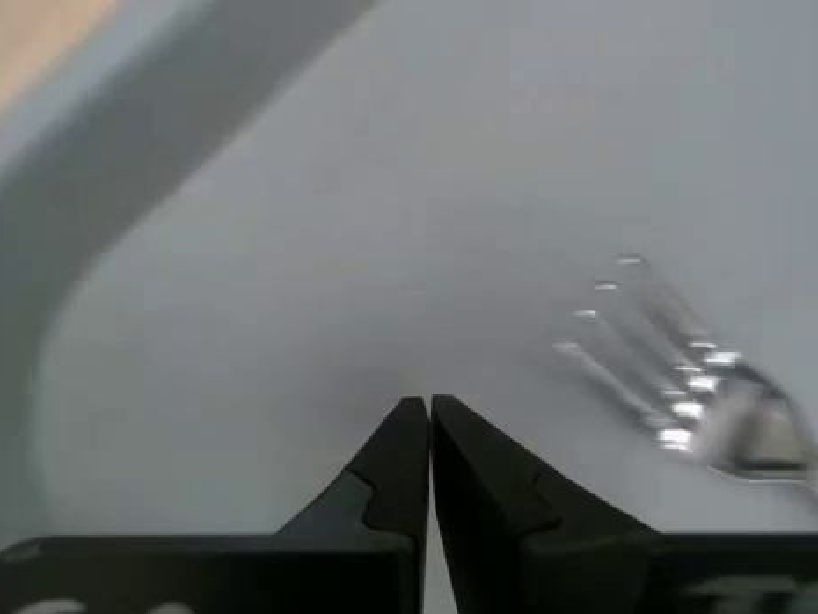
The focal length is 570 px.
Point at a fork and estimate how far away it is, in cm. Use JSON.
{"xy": [718, 414], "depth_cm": 12.6}
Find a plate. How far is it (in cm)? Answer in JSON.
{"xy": [277, 227], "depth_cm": 12.0}
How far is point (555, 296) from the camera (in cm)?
12.1
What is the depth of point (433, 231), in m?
0.120
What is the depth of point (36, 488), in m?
0.119
